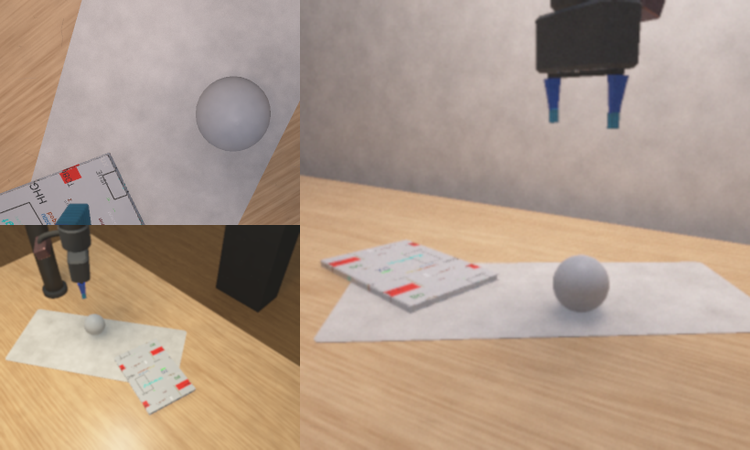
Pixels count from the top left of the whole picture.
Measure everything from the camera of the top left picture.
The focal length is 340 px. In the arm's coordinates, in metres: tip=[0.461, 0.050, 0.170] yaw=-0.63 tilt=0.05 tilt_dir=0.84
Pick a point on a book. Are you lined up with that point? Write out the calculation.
Book: pixel (38, 209)
Going straight down, the gripper lands at: (208, 120)
Gap right in the picture ≈ -0.178 m
Gap up in the picture ≈ -0.109 m
Picture right, in the arm's axes = (cos(yaw), sin(yaw)) = (cos(-0.63), sin(-0.63)) = (0.808, -0.589)
Picture up, in the arm's axes = (-sin(yaw), cos(yaw)) = (0.589, 0.808)
Move = gap right * picture right + gap up * picture up = -0.178 * (0.808, -0.589) + (-0.109) * (0.589, 0.808) = (-0.208, 0.017) m
New position = tip + move = (0.461, 0.050) + (-0.208, 0.017) = (0.253, 0.067) m
Length of the move = sqrt((-0.208)^2 + 0.017^2) = 0.209 m
Lined up (within 0.02 m)? 0.209 >= 0.02, so no
